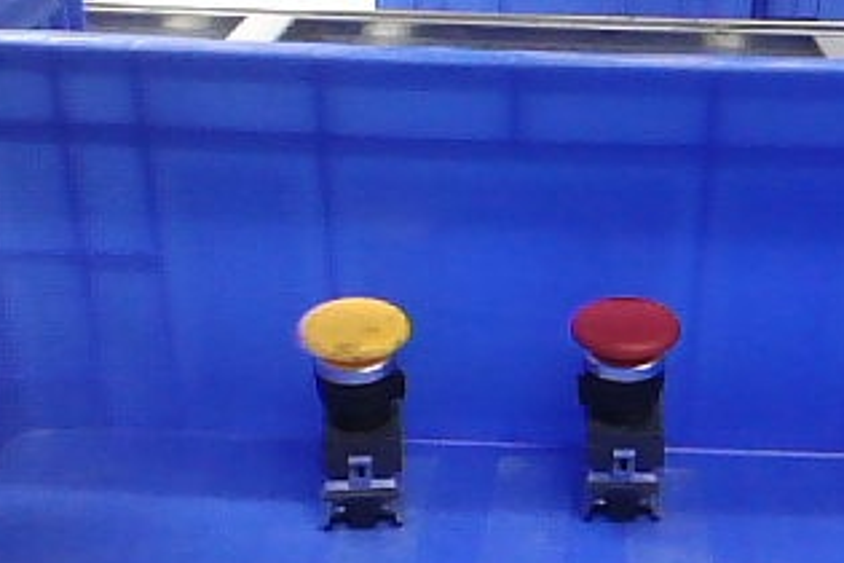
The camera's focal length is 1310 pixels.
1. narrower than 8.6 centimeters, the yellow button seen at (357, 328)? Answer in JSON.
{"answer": true}
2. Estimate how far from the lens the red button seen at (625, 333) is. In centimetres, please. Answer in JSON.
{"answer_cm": 43.2}
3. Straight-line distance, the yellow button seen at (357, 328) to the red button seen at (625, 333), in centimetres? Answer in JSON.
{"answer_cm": 8.8}
